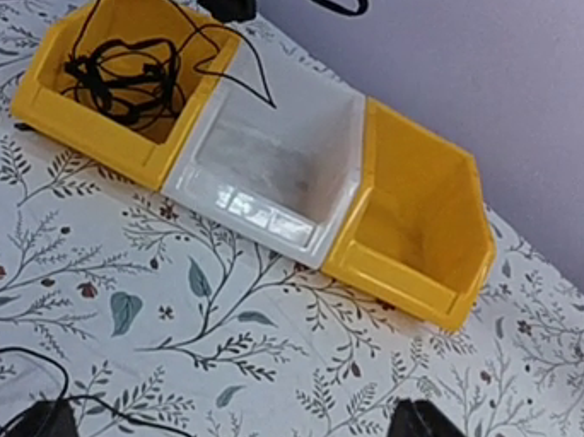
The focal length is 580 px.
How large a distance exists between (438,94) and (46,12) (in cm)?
46.9

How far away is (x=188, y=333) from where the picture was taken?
34.7 centimetres

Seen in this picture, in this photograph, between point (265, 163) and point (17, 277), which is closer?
point (17, 277)

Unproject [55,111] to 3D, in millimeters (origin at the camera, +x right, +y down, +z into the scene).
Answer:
(-160, -70, 366)

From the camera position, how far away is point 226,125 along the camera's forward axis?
512 mm

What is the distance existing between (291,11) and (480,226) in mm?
469

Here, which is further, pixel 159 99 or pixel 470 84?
pixel 470 84

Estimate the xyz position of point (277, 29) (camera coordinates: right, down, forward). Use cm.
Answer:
(-1.7, -24.5, 73.2)

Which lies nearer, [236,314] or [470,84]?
[236,314]

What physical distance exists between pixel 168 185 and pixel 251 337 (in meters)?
0.114

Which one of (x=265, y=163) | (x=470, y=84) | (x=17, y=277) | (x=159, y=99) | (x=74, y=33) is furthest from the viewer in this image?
(x=470, y=84)

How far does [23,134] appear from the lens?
38.9 centimetres

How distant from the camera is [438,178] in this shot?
0.533 meters

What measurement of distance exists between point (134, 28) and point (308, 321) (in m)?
0.280

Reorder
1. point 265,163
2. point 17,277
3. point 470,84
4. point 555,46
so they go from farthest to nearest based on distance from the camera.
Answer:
point 470,84 > point 555,46 > point 265,163 > point 17,277

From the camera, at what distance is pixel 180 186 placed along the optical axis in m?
0.379

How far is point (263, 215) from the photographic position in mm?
395

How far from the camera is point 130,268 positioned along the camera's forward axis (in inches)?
14.12

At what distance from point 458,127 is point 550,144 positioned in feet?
0.390

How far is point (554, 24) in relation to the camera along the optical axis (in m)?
0.593

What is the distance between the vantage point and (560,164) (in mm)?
642

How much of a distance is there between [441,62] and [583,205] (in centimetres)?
24.7

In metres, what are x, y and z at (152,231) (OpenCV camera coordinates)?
(-0.094, 0.010, 0.390)
